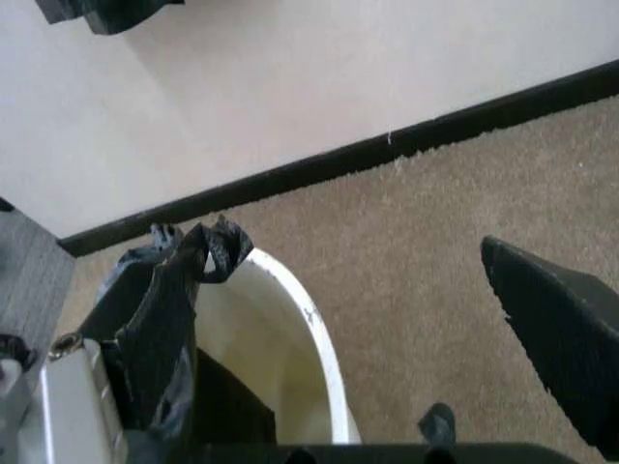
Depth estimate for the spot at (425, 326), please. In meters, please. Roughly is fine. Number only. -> 0.46
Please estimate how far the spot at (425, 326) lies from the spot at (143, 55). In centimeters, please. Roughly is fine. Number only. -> 51
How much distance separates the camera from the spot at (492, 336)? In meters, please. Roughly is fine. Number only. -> 0.42
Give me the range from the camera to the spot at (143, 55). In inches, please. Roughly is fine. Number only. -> 18
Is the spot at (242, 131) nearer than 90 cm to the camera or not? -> Yes
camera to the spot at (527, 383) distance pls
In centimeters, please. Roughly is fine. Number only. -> 39
